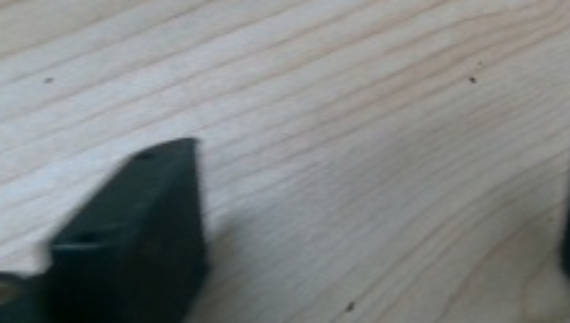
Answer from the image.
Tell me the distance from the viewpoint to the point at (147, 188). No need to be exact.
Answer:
8 cm.
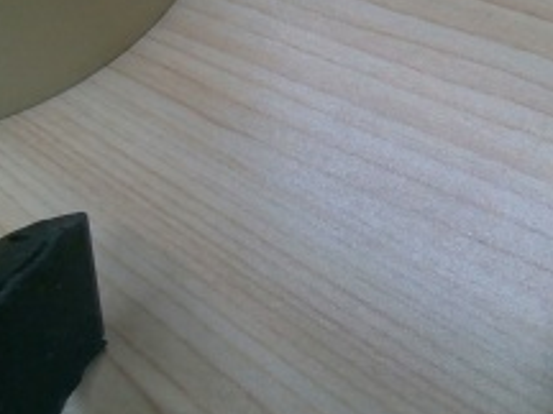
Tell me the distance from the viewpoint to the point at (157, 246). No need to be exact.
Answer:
11 cm.
